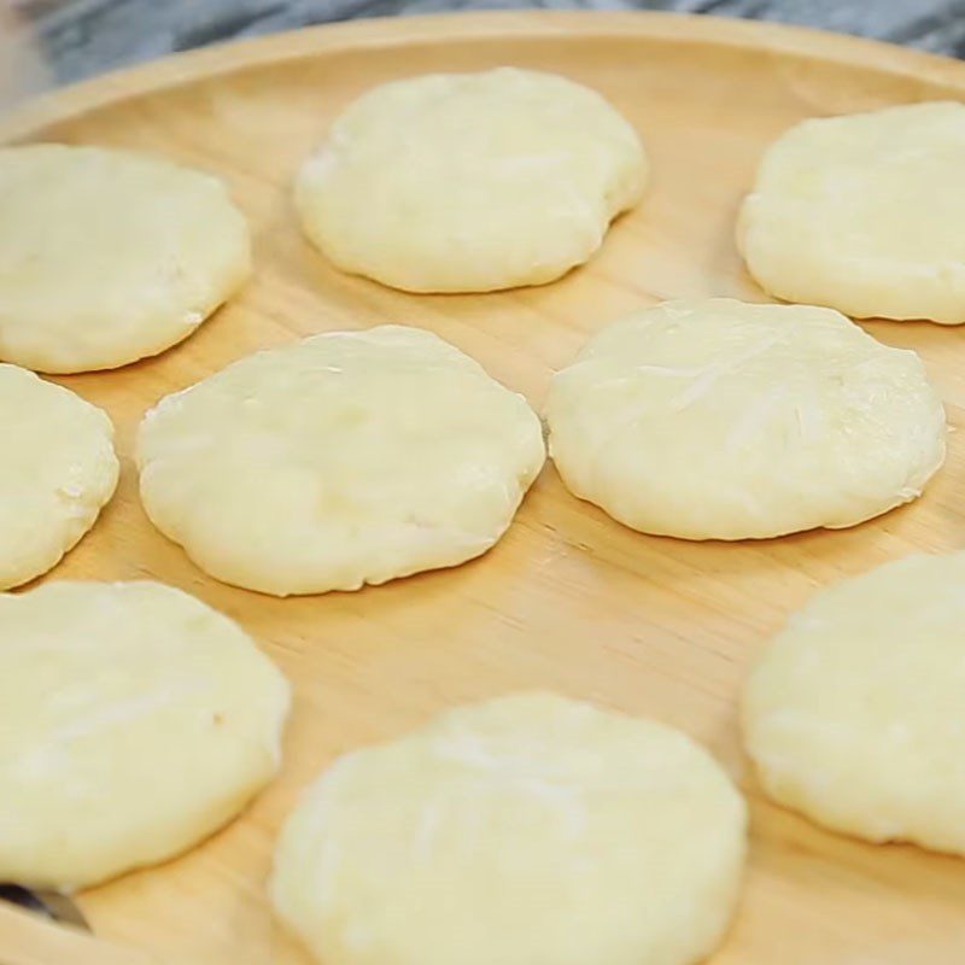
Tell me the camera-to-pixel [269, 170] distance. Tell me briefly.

Roughly 58.2 centimetres.

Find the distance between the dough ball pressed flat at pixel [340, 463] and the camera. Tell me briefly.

About 47.3 centimetres.

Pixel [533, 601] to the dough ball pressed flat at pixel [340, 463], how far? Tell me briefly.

Roughly 4.6 centimetres.

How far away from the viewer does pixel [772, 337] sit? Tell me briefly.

The depth is 49.9 centimetres.

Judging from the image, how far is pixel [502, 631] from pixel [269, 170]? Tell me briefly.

Looks like 16.5 centimetres.

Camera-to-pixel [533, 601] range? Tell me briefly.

Pixel [533, 601] sits about 47.1 centimetres away.

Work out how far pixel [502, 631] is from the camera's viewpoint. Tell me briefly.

The depth is 46.5 centimetres.

